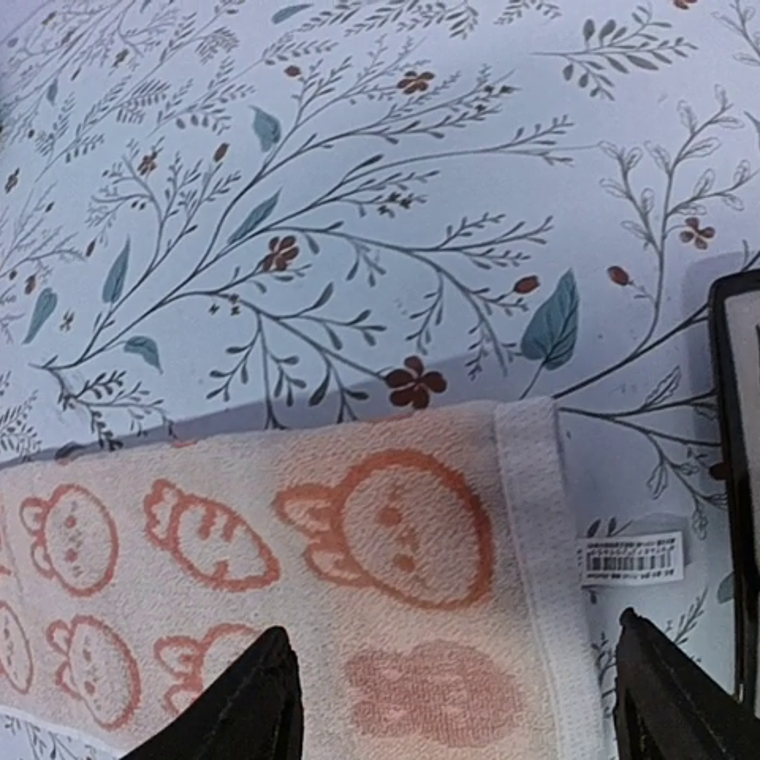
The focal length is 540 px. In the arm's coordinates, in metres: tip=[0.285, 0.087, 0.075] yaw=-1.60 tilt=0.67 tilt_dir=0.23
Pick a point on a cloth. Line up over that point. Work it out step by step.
Cloth: at (407, 545)
Where the gripper would land: (494, 597)
Error right in the picture ≈ -0.024 m
Error up in the picture ≈ 0.015 m
Picture right, in the arm's axes = (cos(yaw), sin(yaw)) = (cos(-1.60), sin(-1.60)) = (-0.029, -1.000)
Picture up, in the arm's axes = (-sin(yaw), cos(yaw)) = (1.000, -0.029)
Move = error right * picture right + error up * picture up = -0.024 * (-0.029, -1.000) + 0.015 * (1.000, -0.029) = (0.016, 0.024) m
Goal = tip + move = (0.285, 0.087) + (0.016, 0.024) = (0.301, 0.111) m
Length of the move = sqrt(0.016^2 + 0.024^2) = 0.029 m
Lined up already (within 0.02 m)? 0.029 >= 0.02, so no
